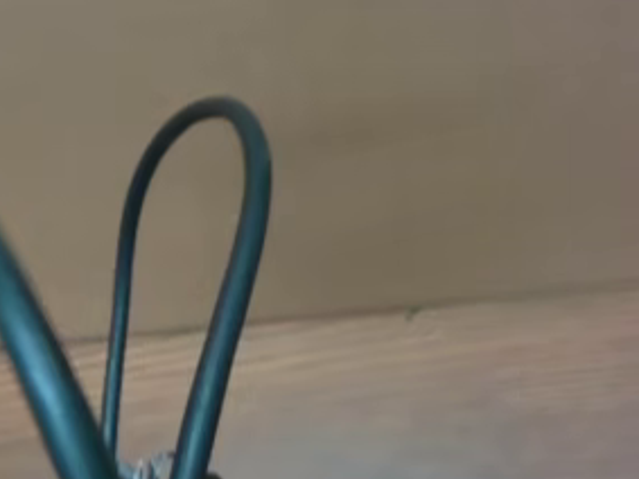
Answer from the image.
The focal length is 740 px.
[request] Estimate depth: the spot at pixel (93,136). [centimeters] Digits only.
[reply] 38.1
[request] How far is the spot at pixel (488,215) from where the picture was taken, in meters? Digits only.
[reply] 0.465
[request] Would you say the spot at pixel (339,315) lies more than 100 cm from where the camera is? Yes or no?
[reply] no
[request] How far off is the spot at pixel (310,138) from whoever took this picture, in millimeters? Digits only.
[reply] 401
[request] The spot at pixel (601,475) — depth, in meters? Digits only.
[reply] 0.448
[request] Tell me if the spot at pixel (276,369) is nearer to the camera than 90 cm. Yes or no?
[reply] yes
